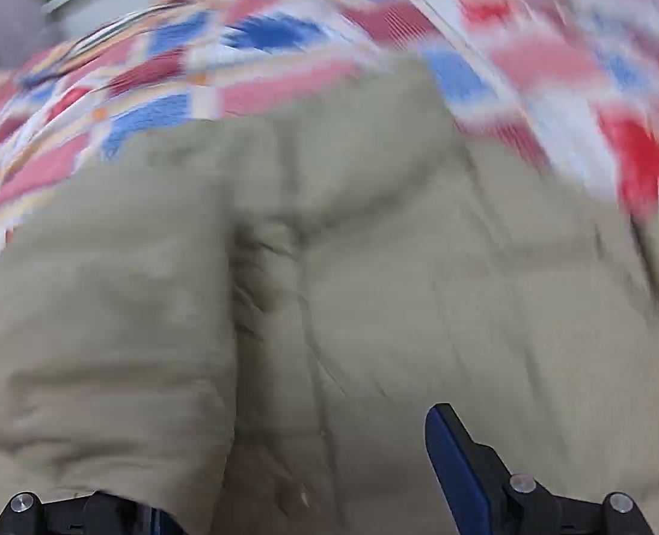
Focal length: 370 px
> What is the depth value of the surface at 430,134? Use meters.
0.200m
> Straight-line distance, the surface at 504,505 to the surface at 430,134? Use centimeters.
19.0cm
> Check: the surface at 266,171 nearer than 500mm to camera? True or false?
true
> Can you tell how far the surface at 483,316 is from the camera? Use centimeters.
16.4cm
